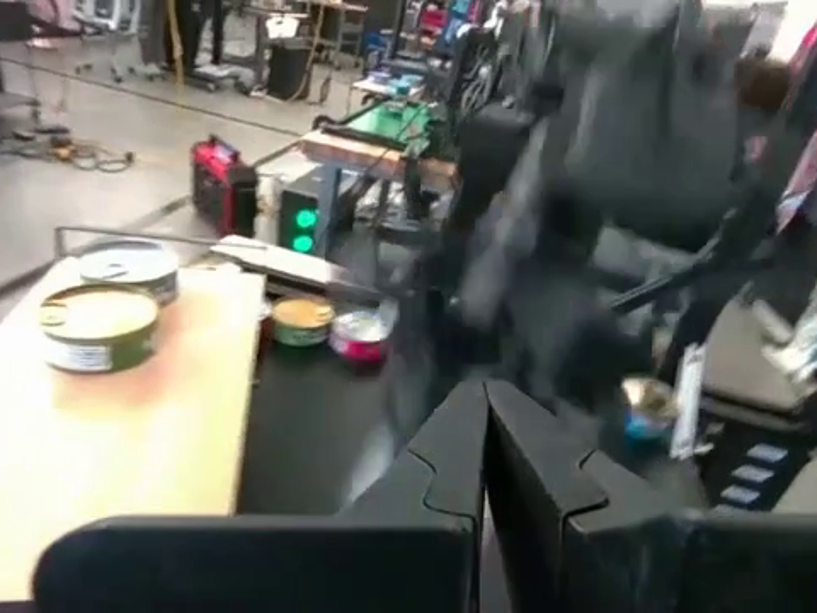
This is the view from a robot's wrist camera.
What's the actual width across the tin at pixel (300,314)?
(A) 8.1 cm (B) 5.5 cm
A
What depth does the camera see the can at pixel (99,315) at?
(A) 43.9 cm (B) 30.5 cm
A
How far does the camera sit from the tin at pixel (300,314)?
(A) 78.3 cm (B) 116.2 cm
A
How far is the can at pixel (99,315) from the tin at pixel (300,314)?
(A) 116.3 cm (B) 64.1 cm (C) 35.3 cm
C
